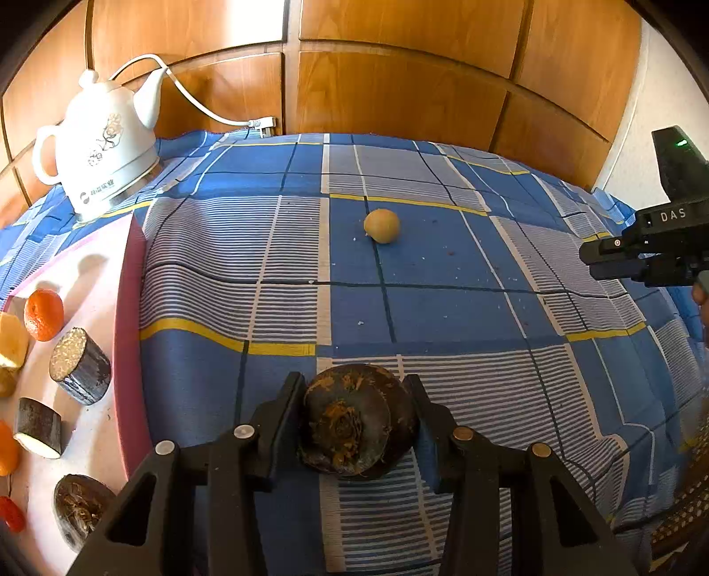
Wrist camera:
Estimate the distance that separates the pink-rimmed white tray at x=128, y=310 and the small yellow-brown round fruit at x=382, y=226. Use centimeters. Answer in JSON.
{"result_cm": 17.2}

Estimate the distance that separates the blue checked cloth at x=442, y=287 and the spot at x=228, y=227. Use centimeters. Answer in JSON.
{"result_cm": 16.5}

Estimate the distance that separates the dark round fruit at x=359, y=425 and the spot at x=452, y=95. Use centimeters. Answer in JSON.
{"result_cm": 49.7}

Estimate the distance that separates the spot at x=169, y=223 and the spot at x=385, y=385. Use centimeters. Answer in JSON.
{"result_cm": 20.4}

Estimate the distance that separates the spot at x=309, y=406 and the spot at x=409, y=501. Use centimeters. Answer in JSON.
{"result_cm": 6.0}

